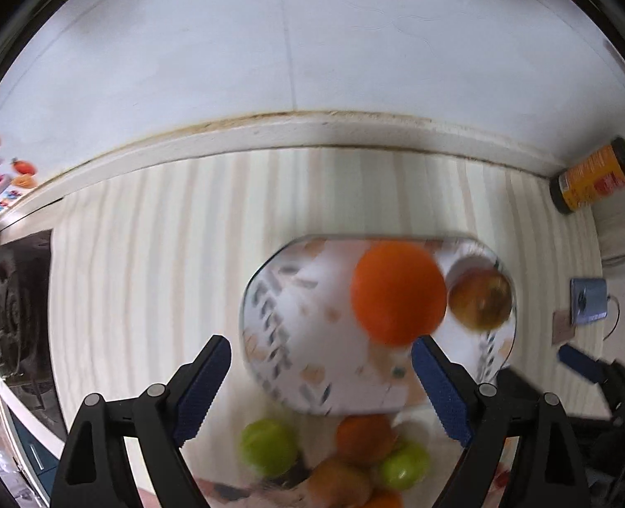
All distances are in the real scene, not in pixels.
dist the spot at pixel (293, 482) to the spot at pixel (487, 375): 23.7 cm
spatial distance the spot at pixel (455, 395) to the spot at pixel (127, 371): 32.7 cm
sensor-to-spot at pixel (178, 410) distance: 6.0 cm
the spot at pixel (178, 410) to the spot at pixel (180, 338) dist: 19.9 cm
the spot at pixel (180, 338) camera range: 22.9 cm
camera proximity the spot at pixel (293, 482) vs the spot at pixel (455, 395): the spot at pixel (455, 395)
